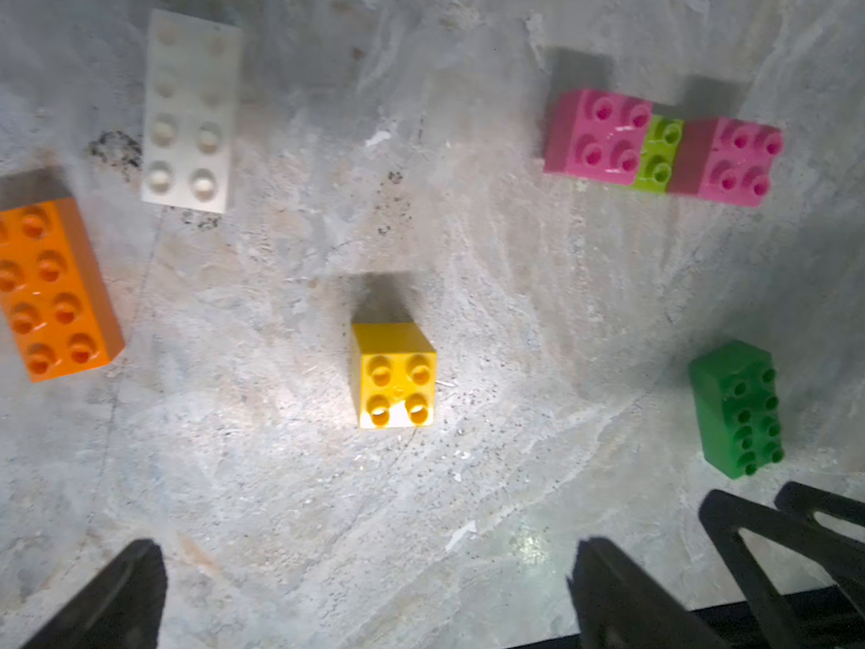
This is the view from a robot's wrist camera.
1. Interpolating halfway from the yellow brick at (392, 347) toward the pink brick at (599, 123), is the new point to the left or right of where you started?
Right.
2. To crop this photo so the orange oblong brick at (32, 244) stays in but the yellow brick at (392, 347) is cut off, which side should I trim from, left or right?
Right.
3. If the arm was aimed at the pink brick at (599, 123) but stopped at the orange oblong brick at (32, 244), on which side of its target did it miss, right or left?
Left.
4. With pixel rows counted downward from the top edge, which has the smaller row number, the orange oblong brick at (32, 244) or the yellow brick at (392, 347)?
The orange oblong brick.
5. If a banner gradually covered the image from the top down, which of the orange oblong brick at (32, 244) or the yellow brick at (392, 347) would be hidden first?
The orange oblong brick.
